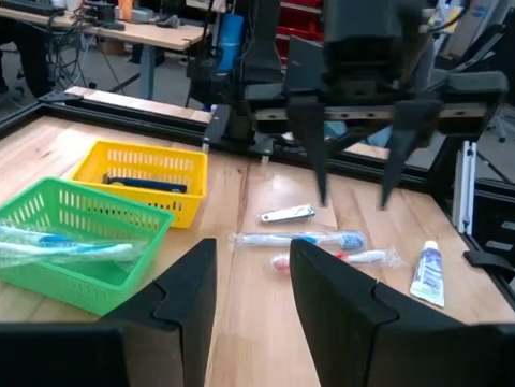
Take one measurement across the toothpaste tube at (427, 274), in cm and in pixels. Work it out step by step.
Real span ~ 3.3 cm
Opposite edges: (415, 274), (442, 274)
Apparent span = 442 - 415 = 27 px
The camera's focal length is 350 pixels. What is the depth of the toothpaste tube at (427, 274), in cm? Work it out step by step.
Distance = focal length * real span / apparent span = 350 * 3.3 / 27 = 42.8 cm
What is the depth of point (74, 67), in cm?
268.4
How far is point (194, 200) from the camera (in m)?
0.40
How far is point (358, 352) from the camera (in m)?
0.06
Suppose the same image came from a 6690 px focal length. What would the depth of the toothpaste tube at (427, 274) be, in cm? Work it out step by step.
Distance = focal length * real span / apparent span = 6690 * 3.3 / 27 = 817.7 cm
